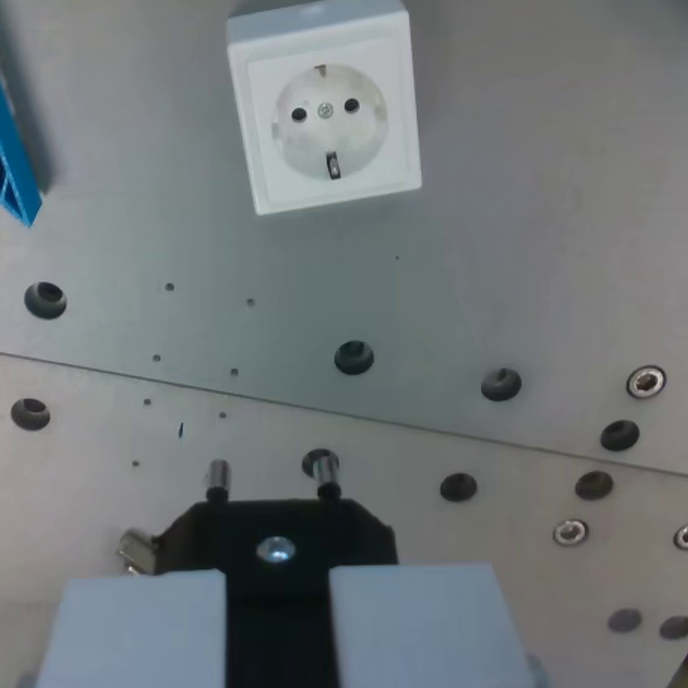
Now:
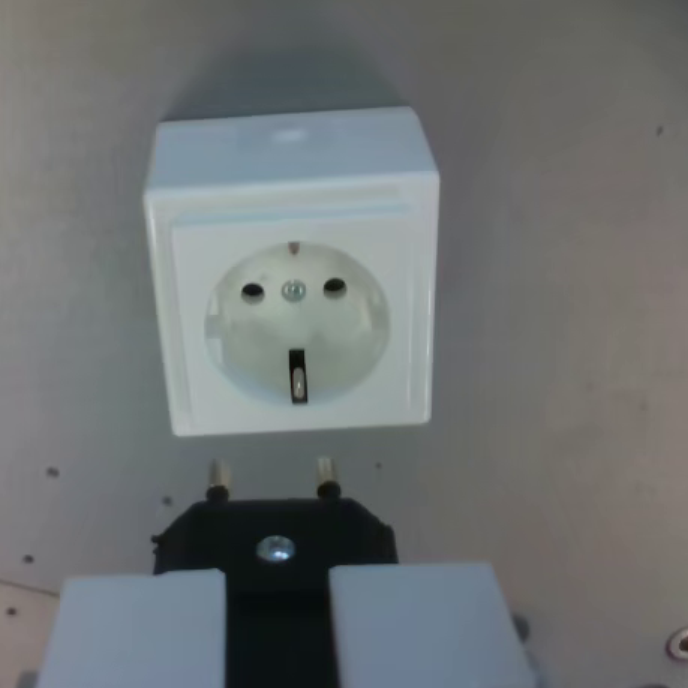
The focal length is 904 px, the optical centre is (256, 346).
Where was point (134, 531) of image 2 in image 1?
[229, 328]
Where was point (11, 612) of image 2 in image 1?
[147, 402]
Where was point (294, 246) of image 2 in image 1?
[323, 69]
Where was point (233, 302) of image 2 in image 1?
[287, 122]
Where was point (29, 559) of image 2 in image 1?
[157, 358]
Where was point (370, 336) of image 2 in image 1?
[377, 129]
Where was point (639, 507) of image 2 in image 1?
[588, 272]
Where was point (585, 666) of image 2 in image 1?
[568, 409]
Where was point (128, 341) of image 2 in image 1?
[216, 179]
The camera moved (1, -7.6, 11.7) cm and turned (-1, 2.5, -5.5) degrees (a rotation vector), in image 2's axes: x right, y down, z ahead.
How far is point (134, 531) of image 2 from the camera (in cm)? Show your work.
In image 1: (229, 328)
Lens distortion: small
Without the rotation = (229, 328) rotated by (1, -2.5, 5.5) degrees = (192, 308)
Disparity in y = 308 − 531 = -223 px
Pixels from centre = 308 − 346 = -38 px
Depth = (focal length × move down − pixels from centre × move ahead) ÷ disparity = (904 × (-7.6) − (-38) × 11.7) ÷ (-223) = (-6870.4 − (-444.6)) ÷ (-223) = -6425.8 ÷ (-223) = 28.8 cm
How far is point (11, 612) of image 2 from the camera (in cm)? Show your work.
In image 1: (147, 402)
Lens distortion: small
Without the rotation = (147, 402) rotated by (1, -2.5, 5.5) degrees = (103, 374)
Disparity in y = 374 − 612 = -238 px
Pixels from centre = 374 − 346 = 28 px
Depth = (focal length × move down − pixels from centre × move ahead) ÷ disparity = (904 × (-7.6) − 28 × 11.7) ÷ (-238) = (-6870.4 − 327.6) ÷ (-238) = -7198 ÷ (-238) = 30.2 cm
